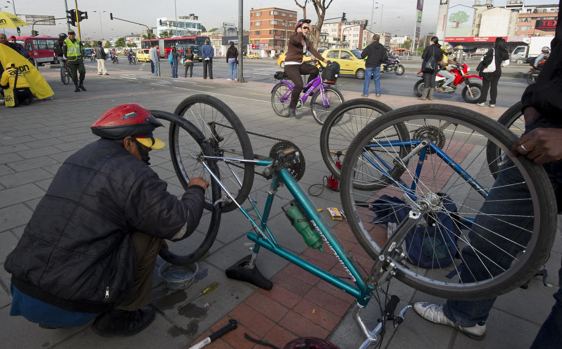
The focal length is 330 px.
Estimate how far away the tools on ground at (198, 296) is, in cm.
225.8
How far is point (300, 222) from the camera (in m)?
1.85
